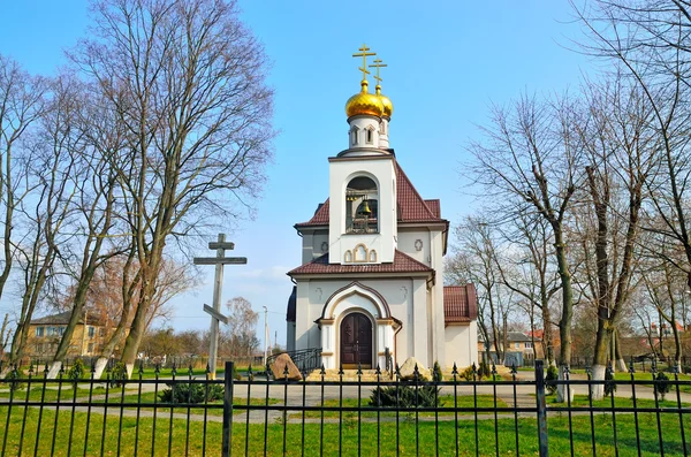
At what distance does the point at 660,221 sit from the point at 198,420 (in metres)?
7.98

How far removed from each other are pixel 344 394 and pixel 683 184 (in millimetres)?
10340

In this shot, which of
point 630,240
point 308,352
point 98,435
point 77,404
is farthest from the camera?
point 308,352

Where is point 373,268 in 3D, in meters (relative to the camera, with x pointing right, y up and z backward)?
(1.13, -1.62, -22.31)

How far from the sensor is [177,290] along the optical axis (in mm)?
34312

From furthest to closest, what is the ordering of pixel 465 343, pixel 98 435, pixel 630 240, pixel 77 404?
pixel 465 343 > pixel 98 435 > pixel 630 240 > pixel 77 404

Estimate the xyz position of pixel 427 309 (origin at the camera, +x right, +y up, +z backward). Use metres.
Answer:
(3.54, -3.47, -23.94)

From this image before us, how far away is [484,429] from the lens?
9.07 metres

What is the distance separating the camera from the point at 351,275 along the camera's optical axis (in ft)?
73.1

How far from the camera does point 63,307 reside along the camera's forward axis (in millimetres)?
19469

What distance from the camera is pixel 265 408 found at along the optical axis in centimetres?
502

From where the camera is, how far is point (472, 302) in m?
26.3

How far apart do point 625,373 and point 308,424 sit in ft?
87.7

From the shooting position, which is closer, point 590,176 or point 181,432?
point 181,432

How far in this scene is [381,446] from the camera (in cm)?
773

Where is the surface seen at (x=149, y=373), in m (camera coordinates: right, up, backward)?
(-9.95, -7.35, -28.17)

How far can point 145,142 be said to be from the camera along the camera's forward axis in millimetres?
15930

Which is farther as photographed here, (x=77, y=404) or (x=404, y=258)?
(x=404, y=258)

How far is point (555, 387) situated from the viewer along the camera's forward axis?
14.3m

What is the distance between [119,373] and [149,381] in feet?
36.5

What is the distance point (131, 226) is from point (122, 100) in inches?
140

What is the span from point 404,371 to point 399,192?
12.9m

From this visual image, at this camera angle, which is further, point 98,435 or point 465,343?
point 465,343
